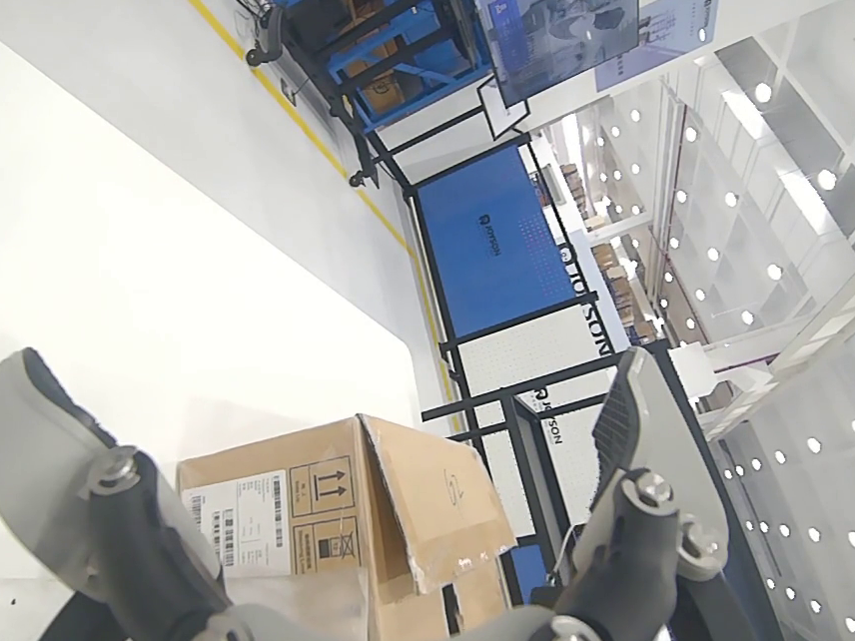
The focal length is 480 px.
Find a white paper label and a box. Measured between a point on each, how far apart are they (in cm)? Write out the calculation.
White paper label: pixel (245, 521), depth ≈ 30.5 cm
Box: pixel (401, 502), depth ≈ 28.4 cm
Offset across the image ≈ 10.2 cm
Depth offset = 30.5 − 28.4 = 2.1 cm
Distance = √(offset across the image² + depth offset²) = √(10.2² + 2.1²) = 10.4 cm
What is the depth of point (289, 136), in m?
2.40
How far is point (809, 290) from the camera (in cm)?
408.4
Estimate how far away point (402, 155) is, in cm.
388.6
